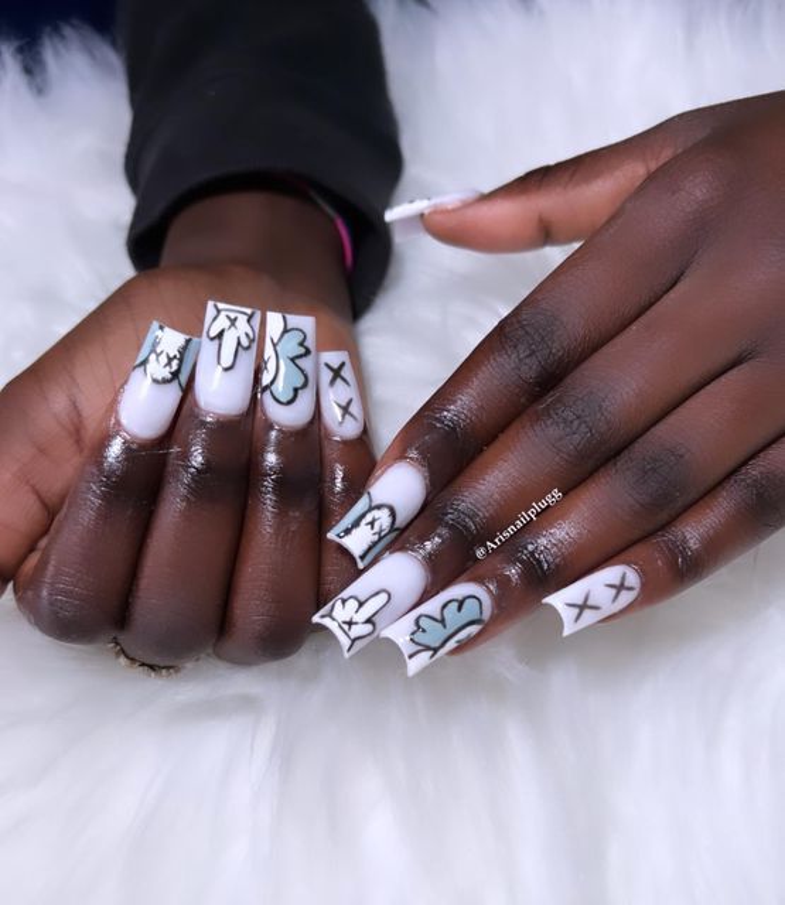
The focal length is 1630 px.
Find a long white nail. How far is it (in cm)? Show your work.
Position in the image: (157, 382)
Endpoints: (136, 436), (176, 330)
Apparent size = √((176 - 136)² + (436 - 330)²) = 113 px
Actual size ≈ 2.3 cm
Distance = focal length × actual size / apparent size = 1630 × 2.3 / 113 = 33.2 cm
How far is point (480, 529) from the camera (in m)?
0.327
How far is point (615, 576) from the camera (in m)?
0.325
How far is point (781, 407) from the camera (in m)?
0.331
